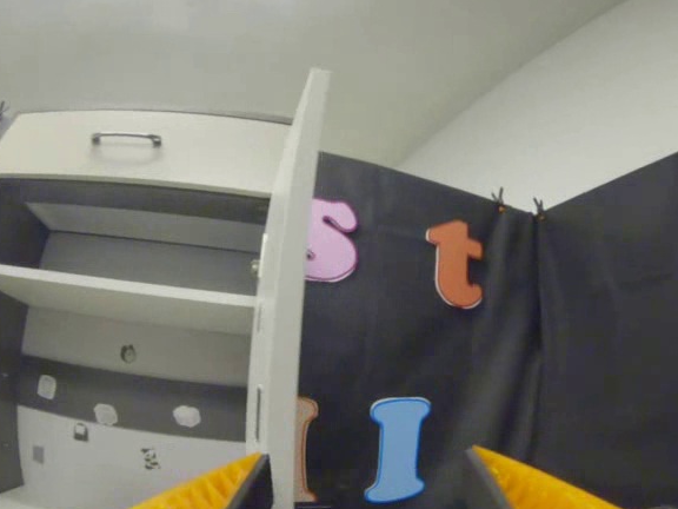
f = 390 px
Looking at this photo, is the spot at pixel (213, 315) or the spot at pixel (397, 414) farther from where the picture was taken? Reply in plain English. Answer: The spot at pixel (397, 414) sits farther back.
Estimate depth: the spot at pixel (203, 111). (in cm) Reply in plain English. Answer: Roughly 54.6 centimeters.
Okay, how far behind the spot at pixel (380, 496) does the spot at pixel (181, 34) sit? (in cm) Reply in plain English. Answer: 110.3 centimeters more distance.
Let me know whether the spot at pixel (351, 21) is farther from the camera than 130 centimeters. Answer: Yep
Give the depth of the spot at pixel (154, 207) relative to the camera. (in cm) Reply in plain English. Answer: I'd say 52.5 centimeters.
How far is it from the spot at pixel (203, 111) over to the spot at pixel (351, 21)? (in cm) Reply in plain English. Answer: About 186.5 centimeters.
